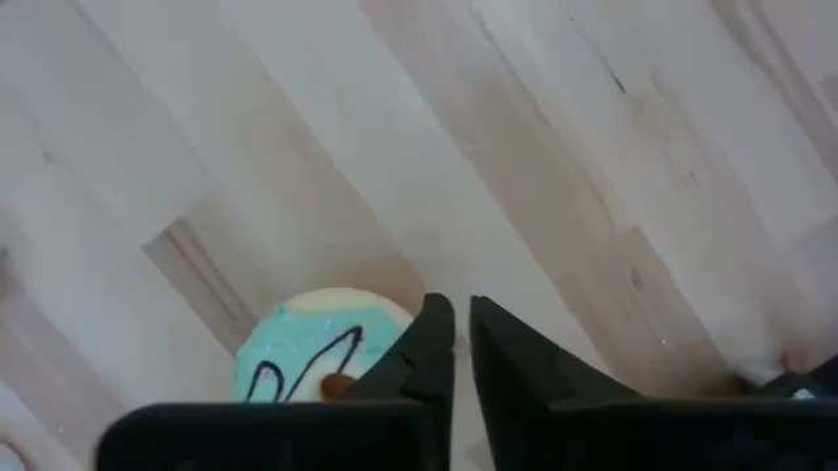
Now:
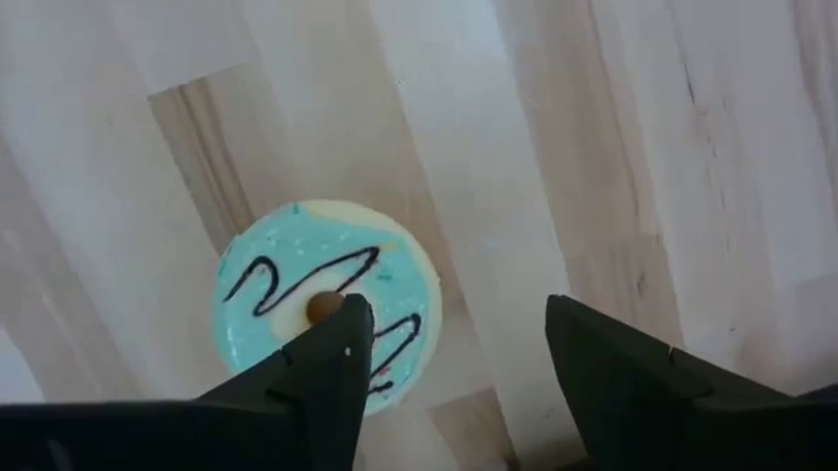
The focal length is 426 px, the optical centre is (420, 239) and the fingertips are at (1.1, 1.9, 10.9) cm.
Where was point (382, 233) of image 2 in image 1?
[362, 312]
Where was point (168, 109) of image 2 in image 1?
[160, 251]
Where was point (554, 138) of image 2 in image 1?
[502, 171]
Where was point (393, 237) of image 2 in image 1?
[372, 313]
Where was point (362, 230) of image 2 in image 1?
[342, 315]
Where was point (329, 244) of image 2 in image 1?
[316, 335]
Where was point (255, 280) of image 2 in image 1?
[264, 382]
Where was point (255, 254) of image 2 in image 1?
[258, 360]
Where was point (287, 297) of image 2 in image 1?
[295, 390]
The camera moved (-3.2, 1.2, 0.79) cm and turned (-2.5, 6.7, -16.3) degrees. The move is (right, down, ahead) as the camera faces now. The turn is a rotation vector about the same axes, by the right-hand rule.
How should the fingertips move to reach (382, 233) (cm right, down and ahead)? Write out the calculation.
In image 1: (362, 312)
Lens distortion: small
Corrected for the turn = (362, 312) rotated by (2.5, -6.7, 16.3) degrees = (295, 268)
Shift in x = 295 - 382 = -87 px
Pixels from centre = 295 - 420 = -125 px
Depth = (focal length * move right - pixels from centre * move ahead) / shift = (426 * (-3.2) - (-125) * 0.79) / (-87) = (-1363.2 - (-98.75)) / (-87) = -1264.45 / (-87) = 14.5 cm
Right of the camera = (x - centre x) * depth / focal length = (382 - 420) * 14.5 / 426 = -1.3 cm
Down from the camera = (y - centre y) * depth / focal length = (233 - 239) * 14.5 / 426 = -0.2 cm
Offset = (right, down, depth) - fingertips = (-1.3, -0.2, 14.5) - (1.1, 1.9, 10.9) = (-2.4, -2.1, 3.6) cm
Between the fingers? no
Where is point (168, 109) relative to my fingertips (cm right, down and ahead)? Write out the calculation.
In image 1: (160, 251)
Lens distortion: small
Corrected for the turn = (160, 251) rotated by (2.5, -6.7, 16.3) degrees = (96, 145)
Shift in x = 96 - 168 = -72 px
Pixels from centre = 96 - 420 = -324 px
Depth = (focal length * move right - pixels from centre * move ahead) / shift = (426 * (-3.2) - (-324) * 0.79) / (-72) = (-1363.2 - (-255.96)) / (-72) = -1107.24 / (-72) = 15.4 cm
Right of the camera = (x - centre x) * depth / focal length = (168 - 420) * 15.4 / 426 = -9.1 cm
Down from the camera = (y - centre y) * depth / focal length = (109 - 239) * 15.4 / 426 = -4.7 cm
Offset = (right, down, depth) - fingertips = (-9.1, -4.7, 15.4) - (1.1, 1.9, 10.9) = (-10.2, -6.6, 4.5) cm
Between the fingers? no
